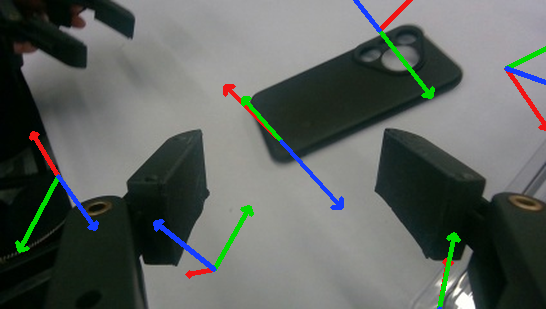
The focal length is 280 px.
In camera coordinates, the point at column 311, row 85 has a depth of 249 mm.
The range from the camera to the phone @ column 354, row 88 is 235 mm.
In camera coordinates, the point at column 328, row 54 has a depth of 275 mm.
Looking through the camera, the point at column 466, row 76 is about 225 mm away.
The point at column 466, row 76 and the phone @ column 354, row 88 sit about 89 mm from each other.
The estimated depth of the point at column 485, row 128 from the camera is 201 mm.
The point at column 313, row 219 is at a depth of 199 mm.
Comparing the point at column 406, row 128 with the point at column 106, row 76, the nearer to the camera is the point at column 406, row 128.
